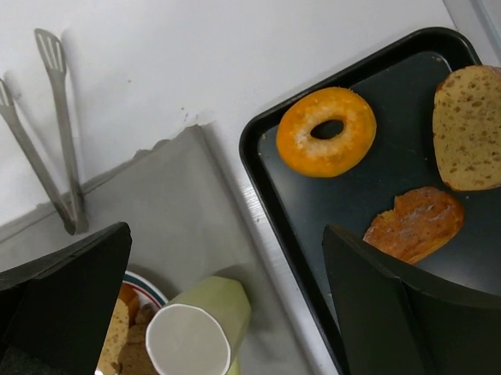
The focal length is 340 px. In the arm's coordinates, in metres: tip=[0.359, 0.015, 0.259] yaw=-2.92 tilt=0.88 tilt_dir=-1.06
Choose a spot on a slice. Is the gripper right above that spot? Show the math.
Slice: pixel (468, 100)
Spot straight below the gripper: (304, 197)
Gap right in the image ≈ 0.147 m
Gap up in the image ≈ 0.090 m
Image right, in the arm's axes = (cos(yaw), sin(yaw)) = (cos(-2.92), sin(-2.92)) = (-0.976, -0.220)
Image up, in the arm's axes = (-sin(yaw), cos(yaw)) = (0.220, -0.976)
Move = gap right * image right + gap up * image up = 0.147 * (-0.976, -0.220) + 0.090 * (0.220, -0.976) = (-0.124, -0.120) m
New position = tip + move = (0.359, 0.015) + (-0.124, -0.120) = (0.235, -0.105) m
Length of the move = sqrt((-0.124)^2 + (-0.120)^2) = 0.173 m
Lined up (within 0.02 m)? 0.173 >= 0.02, so no
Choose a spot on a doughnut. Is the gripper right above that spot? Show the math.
Doughnut: pixel (309, 156)
Spot straight below the gripper: (304, 197)
Gap right in the image ≈ 0.010 m
Gap up in the image ≈ 0.044 m
Image right, in the arm's axes = (cos(yaw), sin(yaw)) = (cos(-2.92), sin(-2.92)) = (-0.976, -0.220)
Image up, in the arm's axes = (-sin(yaw), cos(yaw)) = (0.220, -0.976)
Move = gap right * image right + gap up * image up = 0.010 * (-0.976, -0.220) + 0.044 * (0.220, -0.976) = (0.000, -0.045) m
New position = tip + move = (0.359, 0.015) + (0.000, -0.045) = (0.359, -0.030) m
Length of the move = sqrt(0.000^2 + (-0.045)^2) = 0.045 m
Lined up (within 0.02 m)? 0.045 >= 0.02, so no
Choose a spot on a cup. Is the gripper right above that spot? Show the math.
Cup: pixel (194, 336)
Spot straight below the gripper: (304, 197)
Gap right in the image ≈ -0.083 m
Gap up in the image ≈ -0.124 m
Image right, in the arm's axes = (cos(yaw), sin(yaw)) = (cos(-2.92), sin(-2.92)) = (-0.976, -0.220)
Image up, in the arm's axes = (-sin(yaw), cos(yaw)) = (0.220, -0.976)
Move = gap right * image right + gap up * image up = -0.083 * (-0.976, -0.220) + (-0.124) * (0.220, -0.976) = (0.054, 0.139) m
New position = tip + move = (0.359, 0.015) + (0.054, 0.139) = (0.413, 0.154) m
Length of the move = sqrt(0.054^2 + 0.139^2) = 0.149 m
Lined up (within 0.02 m)? 0.149 >= 0.02, so no
